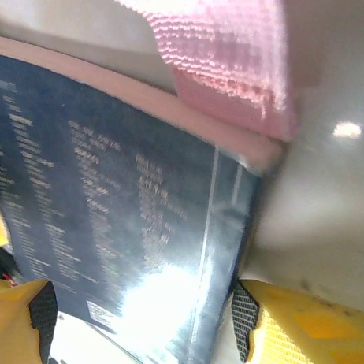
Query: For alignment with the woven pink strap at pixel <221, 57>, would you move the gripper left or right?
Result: Right
